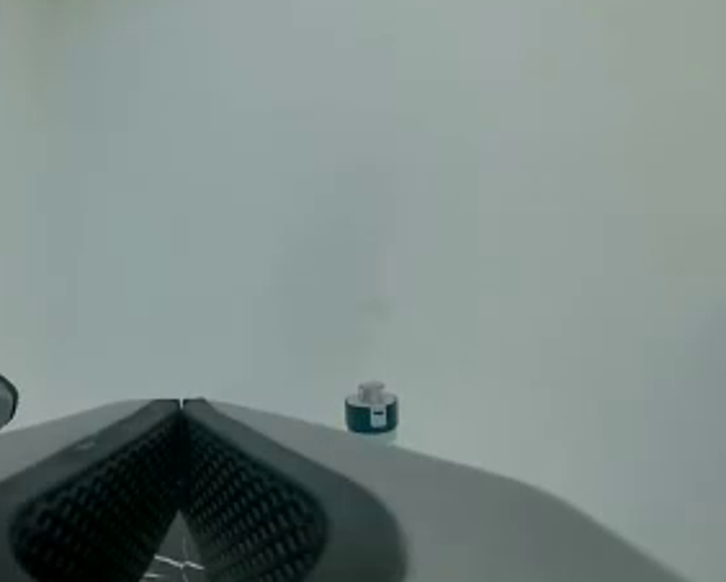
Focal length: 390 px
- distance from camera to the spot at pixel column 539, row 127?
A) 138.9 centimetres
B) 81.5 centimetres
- B)
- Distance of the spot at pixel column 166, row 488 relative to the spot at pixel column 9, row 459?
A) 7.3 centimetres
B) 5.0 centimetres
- B)
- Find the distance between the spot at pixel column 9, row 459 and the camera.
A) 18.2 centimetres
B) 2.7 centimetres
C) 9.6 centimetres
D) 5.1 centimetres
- D)
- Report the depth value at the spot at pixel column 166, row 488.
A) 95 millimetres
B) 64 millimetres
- A)
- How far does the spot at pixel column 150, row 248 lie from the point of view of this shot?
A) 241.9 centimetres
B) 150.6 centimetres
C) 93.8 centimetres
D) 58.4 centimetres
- C)
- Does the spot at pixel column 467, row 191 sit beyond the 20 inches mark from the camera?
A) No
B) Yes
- B)
